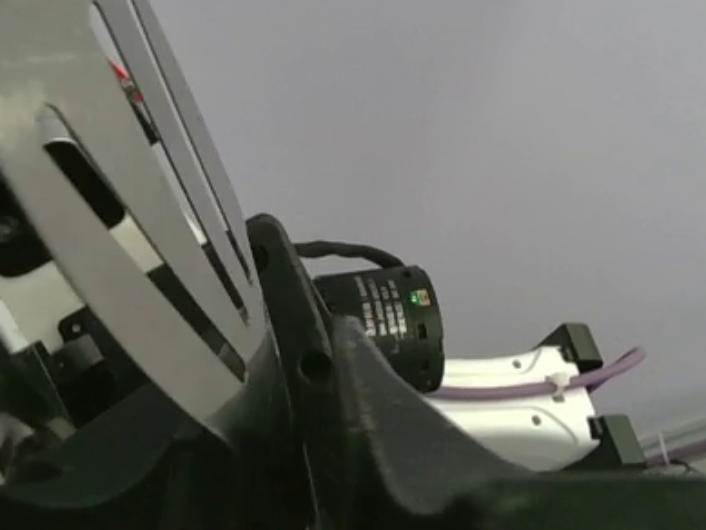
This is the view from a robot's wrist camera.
Prompt: For this image, determine the depth of pixel (x=298, y=289). Use centimeters. Round it.
Response: 18

Prompt: how much farther is pixel (x=505, y=285) compared to pixel (x=549, y=407)
Use centimeters. Round it.
Response: 42

Prompt: Estimate the real-world distance between pixel (x=427, y=198) and pixel (x=549, y=407). Use centimeters. Round it.
Response: 42

Prompt: How far would I have to move to get from pixel (x=298, y=289) to pixel (x=614, y=305) in a straight line? Use centimeters. Round it.
Response: 73

Prompt: Say how far pixel (x=509, y=222) is from pixel (x=166, y=8). Use centimeters. Round it.
Response: 45

